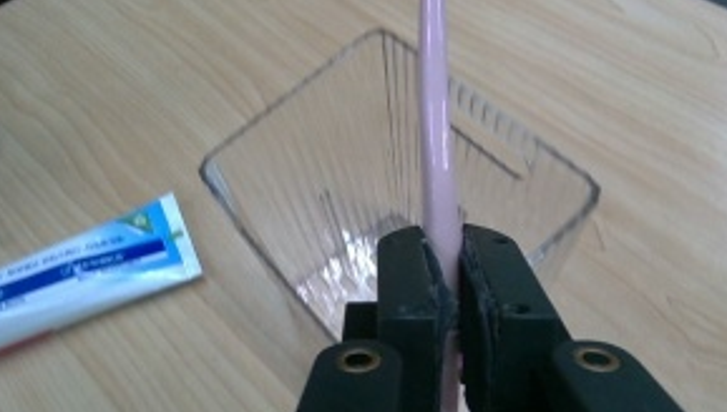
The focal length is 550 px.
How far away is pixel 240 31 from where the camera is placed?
41.3 centimetres

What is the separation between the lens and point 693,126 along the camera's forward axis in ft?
1.031

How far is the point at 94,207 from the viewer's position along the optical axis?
337mm

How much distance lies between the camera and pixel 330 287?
282 mm

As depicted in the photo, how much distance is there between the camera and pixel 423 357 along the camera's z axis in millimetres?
77

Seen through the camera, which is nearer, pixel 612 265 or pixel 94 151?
pixel 612 265

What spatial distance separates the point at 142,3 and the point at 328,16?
154mm

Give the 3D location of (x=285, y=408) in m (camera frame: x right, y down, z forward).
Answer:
(-0.036, 0.095, 0.252)

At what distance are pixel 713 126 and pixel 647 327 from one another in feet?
0.461

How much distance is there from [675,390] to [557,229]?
112 mm

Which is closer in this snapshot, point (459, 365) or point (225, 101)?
point (459, 365)

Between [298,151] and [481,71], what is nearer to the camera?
[298,151]

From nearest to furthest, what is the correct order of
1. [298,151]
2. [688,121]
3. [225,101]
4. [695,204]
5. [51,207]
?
1. [298,151]
2. [695,204]
3. [688,121]
4. [51,207]
5. [225,101]

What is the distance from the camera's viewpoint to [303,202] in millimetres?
250

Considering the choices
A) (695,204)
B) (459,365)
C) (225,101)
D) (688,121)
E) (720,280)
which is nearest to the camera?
(459,365)

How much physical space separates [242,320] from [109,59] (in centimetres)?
24.6

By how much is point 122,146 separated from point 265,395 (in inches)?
7.80

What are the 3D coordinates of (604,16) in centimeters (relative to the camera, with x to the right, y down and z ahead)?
(16.7, -13.1, 37.6)

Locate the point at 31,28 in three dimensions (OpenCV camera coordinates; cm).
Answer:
(-25.8, -13.7, 44.8)

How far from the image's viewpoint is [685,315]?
252 millimetres

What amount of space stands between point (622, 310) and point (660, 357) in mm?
27

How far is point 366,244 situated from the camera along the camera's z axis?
0.291 meters

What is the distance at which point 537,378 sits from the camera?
74 mm
